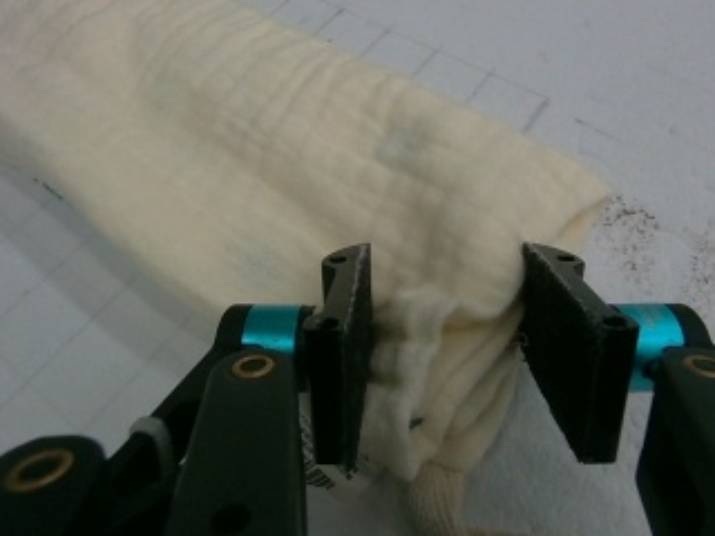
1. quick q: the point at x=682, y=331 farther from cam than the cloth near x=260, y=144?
no
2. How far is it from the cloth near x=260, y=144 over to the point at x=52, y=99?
Somewhere around 0.068 meters.
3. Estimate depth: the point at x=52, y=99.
0.143 meters from the camera.
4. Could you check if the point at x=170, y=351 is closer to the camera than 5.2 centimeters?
no
